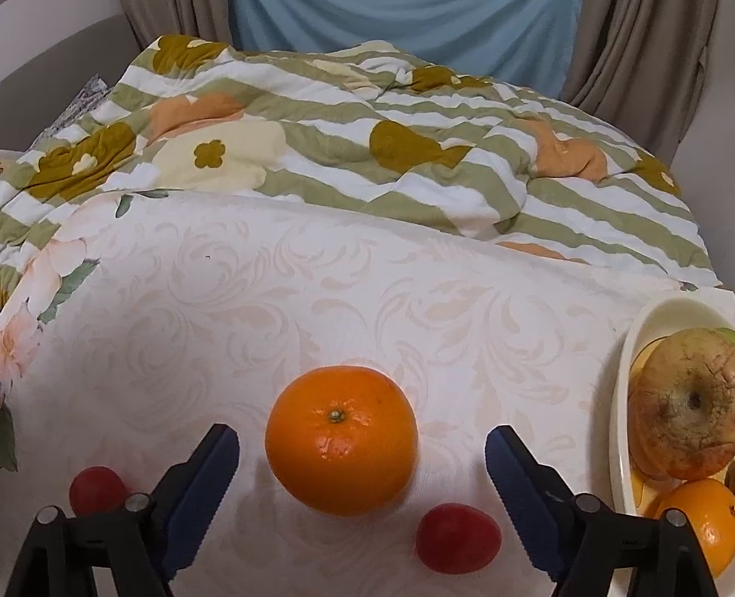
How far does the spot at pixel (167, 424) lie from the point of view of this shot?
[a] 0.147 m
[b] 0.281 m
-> a
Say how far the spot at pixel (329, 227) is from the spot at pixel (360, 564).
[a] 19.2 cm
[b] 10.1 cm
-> a
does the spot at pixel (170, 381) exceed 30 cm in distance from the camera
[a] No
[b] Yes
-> a
